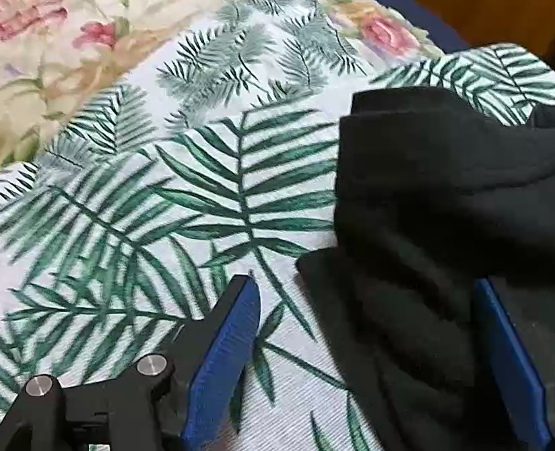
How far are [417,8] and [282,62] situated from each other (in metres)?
0.466

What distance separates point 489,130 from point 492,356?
3.11 inches

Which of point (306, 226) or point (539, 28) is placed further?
point (539, 28)

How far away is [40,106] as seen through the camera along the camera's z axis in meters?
0.524

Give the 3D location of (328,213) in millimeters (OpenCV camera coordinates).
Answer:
(21, -5, 170)

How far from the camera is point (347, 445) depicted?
0.124 m

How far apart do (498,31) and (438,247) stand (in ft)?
4.333

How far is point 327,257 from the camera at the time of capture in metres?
0.153

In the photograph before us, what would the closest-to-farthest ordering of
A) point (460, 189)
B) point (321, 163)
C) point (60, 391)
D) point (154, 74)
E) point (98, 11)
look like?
point (60, 391), point (460, 189), point (321, 163), point (154, 74), point (98, 11)

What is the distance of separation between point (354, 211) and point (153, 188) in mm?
83

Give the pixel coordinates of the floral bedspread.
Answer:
(7, 13)

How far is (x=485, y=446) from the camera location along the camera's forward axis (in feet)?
0.351

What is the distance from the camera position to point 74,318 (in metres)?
0.137

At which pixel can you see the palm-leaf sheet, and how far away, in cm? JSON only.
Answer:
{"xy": [108, 241], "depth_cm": 15.3}

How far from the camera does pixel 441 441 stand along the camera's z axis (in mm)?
114

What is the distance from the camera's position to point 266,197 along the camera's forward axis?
17.1 centimetres

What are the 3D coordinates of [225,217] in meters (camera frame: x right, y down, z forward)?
(-0.021, -0.003, 0.165)

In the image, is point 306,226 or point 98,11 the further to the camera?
point 98,11

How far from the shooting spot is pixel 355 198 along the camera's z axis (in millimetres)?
142
